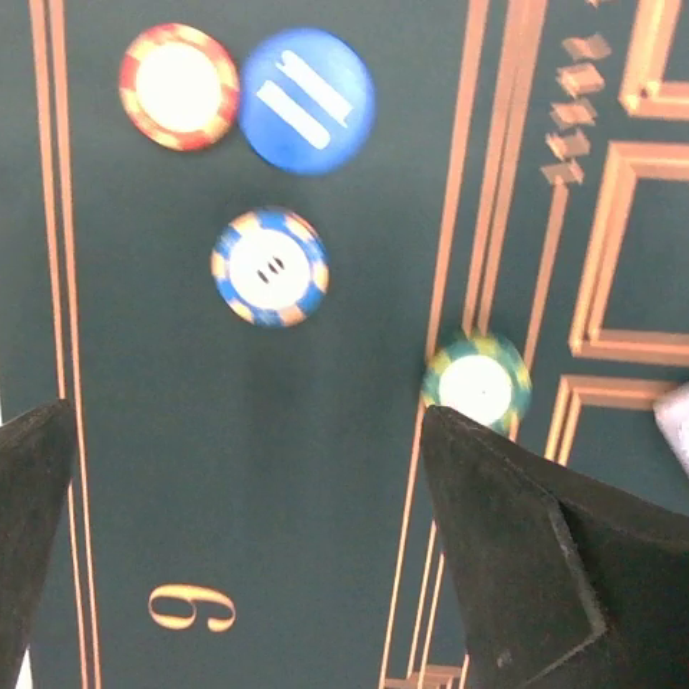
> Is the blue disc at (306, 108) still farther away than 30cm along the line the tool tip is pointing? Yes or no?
No
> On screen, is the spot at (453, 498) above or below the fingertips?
Below
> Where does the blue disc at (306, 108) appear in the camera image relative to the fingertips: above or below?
Above
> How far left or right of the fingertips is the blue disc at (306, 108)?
2.1cm to the right
